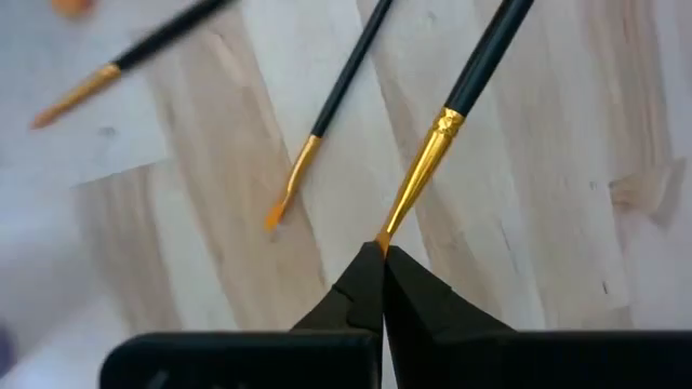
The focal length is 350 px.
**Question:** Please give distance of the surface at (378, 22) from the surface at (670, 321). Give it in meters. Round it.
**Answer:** 0.20m

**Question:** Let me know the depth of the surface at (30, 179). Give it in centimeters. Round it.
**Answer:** 13cm

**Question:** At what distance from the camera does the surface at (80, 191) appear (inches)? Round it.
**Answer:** 5in

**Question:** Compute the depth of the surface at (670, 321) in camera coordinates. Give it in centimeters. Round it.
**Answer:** 17cm

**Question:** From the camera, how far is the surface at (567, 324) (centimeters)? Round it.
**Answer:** 17cm

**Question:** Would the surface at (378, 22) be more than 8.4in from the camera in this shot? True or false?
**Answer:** false

